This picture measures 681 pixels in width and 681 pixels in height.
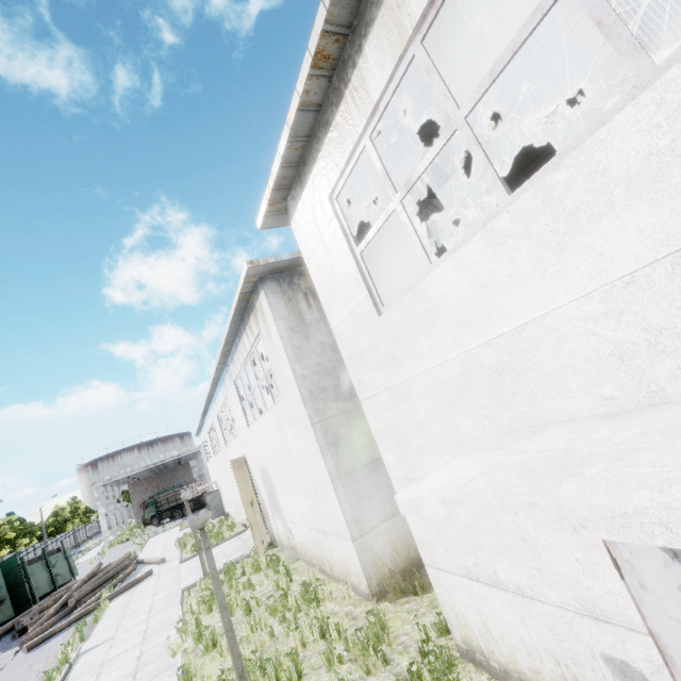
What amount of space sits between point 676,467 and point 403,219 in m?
3.42

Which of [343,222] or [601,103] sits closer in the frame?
[343,222]

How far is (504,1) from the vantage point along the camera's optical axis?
4656mm

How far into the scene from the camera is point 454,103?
3236 mm

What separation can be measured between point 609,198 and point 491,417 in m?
2.20

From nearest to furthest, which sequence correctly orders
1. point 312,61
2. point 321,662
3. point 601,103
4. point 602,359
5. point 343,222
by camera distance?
point 602,359
point 312,61
point 343,222
point 321,662
point 601,103

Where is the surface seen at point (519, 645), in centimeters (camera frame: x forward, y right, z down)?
(395, 208, 353)

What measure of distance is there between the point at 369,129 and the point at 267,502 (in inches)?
549

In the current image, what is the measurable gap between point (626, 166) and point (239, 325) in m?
10.8

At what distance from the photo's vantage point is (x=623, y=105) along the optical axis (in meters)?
2.23

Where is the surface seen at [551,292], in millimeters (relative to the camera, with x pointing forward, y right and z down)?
(2807, 1741, -399)

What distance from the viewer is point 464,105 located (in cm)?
316

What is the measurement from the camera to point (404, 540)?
26.0 ft

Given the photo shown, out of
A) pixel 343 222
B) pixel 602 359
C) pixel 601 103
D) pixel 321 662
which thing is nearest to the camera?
pixel 602 359

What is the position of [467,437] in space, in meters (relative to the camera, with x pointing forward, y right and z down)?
(3.94, 1.47, 1.13)

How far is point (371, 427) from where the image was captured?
18.7ft

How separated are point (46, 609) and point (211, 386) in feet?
42.8

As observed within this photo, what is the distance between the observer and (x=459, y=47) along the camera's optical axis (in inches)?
201

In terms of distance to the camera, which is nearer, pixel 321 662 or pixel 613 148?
pixel 613 148

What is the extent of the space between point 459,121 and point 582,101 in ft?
26.3

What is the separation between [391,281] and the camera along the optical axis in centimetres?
690

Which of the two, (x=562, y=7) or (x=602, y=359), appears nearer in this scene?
(x=602, y=359)

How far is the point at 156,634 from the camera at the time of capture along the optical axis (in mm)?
10109
